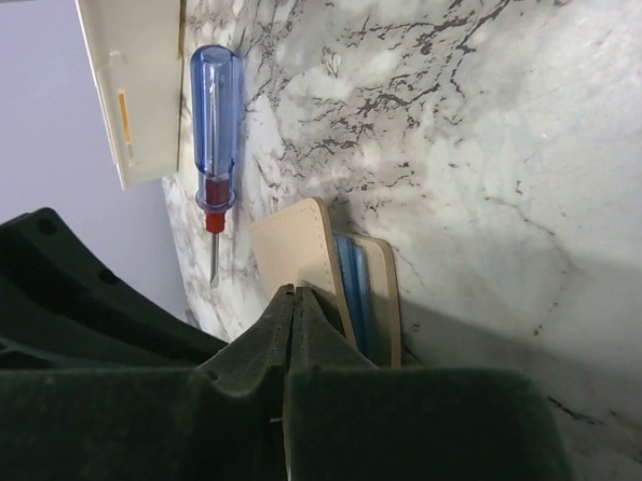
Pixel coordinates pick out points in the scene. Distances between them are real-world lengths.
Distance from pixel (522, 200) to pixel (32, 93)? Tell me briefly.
Measured point to point, pixel (32, 93) and pixel (522, 200) are 0.761m apart.

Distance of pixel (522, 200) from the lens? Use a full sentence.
From where the picture was taken, pixel (522, 200) is about 0.077m away.

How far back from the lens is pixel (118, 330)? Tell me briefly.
From the lens, pixel (118, 330) is about 0.173m away.

